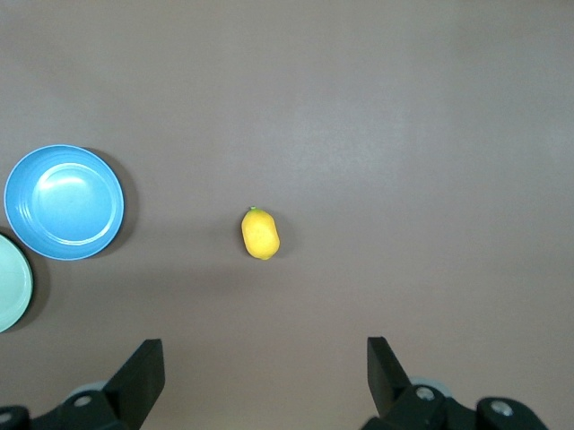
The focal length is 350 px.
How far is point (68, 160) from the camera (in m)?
0.594
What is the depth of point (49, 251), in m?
0.599
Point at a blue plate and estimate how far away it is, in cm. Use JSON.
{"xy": [64, 203], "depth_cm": 60.2}
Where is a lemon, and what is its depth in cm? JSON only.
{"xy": [260, 234], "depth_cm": 56.5}
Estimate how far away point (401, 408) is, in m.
0.099
